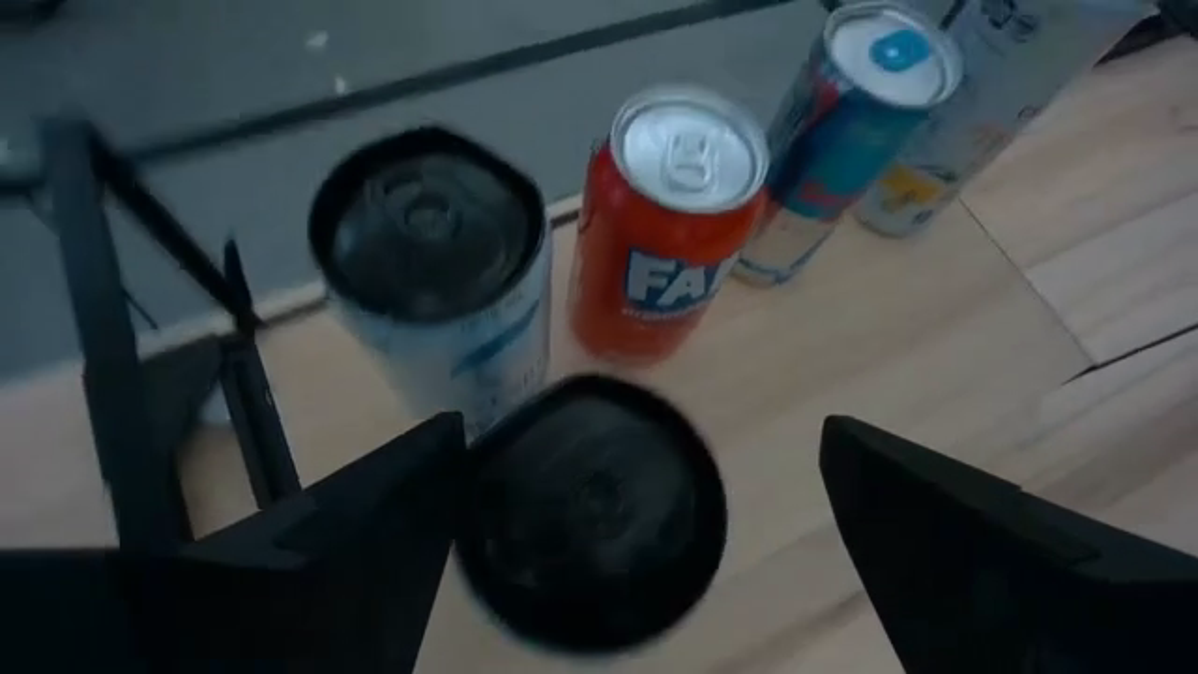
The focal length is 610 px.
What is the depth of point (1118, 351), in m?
0.40
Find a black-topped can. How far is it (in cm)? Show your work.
Pixel: (425, 221)
Edges: (358, 337), (540, 199)
Size in the image = √((540 − 358)² + (337 − 199)²) = 228 px
Physical size ≈ 5.3 cm
Distance from the camera = focal length × physical size / size in the image = 610 × 5.3 / 228 = 14.2 cm
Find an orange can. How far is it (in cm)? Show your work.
Pixel: (676, 171)
Edges: (584, 188), (733, 263)
Size in the image = √((733 − 584)² + (263 − 188)²) = 167 px
Physical size ≈ 5.9 cm
Distance from the camera = focal length × physical size / size in the image = 610 × 5.9 / 167 = 21.6 cm
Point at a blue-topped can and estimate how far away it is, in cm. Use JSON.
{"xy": [880, 75], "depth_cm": 21.4}
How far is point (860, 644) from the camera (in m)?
0.30
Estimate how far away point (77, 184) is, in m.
0.16
